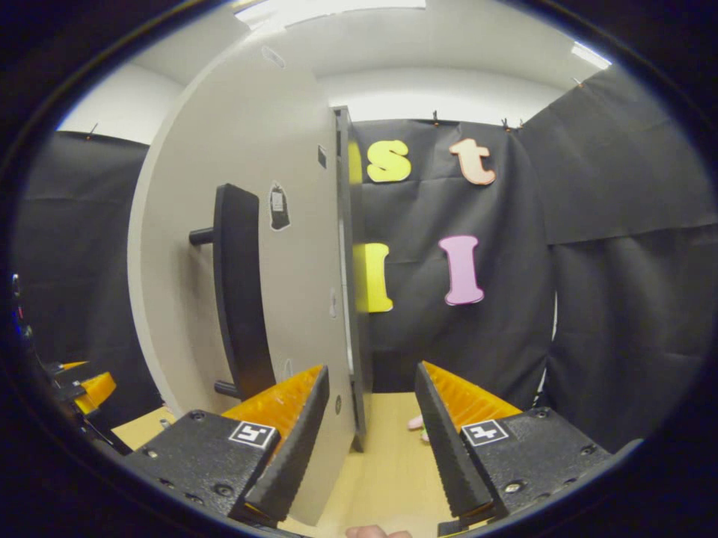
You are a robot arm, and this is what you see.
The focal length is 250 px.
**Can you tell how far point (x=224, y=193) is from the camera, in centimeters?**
Estimated at 12.3 centimeters.

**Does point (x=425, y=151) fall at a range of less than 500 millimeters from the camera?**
No.

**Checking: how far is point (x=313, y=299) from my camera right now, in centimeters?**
I'd say 31.3 centimeters.

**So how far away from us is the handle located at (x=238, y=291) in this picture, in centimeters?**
Close to 13.5 centimeters.

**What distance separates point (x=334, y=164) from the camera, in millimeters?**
It's 429 millimeters away.

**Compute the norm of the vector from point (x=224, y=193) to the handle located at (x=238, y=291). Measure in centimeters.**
7.0 centimeters

